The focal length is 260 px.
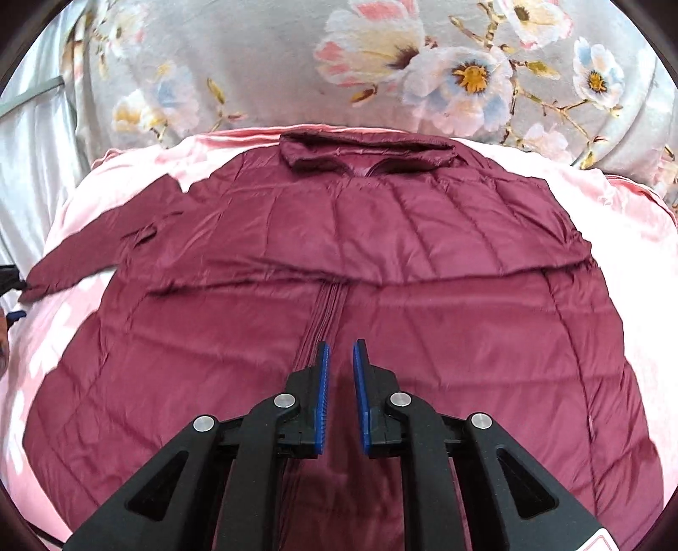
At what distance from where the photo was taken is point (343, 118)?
0.41 m

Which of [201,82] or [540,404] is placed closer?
[540,404]

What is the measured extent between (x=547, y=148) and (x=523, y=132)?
6.8 centimetres

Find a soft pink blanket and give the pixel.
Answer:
[636, 237]

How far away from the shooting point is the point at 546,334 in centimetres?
13.4

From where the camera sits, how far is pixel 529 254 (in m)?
0.18

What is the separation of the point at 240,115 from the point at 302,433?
1.840ft

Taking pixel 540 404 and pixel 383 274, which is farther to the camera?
pixel 383 274

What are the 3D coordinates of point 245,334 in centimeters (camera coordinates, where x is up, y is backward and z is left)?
(-3.1, -15.4, 5.9)

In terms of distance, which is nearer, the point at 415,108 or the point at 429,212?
the point at 429,212

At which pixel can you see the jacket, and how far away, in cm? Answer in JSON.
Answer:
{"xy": [339, 263], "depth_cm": 20.0}

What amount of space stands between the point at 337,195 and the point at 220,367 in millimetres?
211

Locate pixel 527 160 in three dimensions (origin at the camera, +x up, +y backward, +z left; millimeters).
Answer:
(232, -356, -348)

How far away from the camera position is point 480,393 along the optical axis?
11.3 centimetres

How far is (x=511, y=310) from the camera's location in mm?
152

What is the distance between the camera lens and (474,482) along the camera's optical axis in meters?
0.05

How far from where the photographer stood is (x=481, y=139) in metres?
0.41

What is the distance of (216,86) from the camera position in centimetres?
36.1

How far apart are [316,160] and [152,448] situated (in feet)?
1.12

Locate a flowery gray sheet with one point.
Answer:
(424, 64)
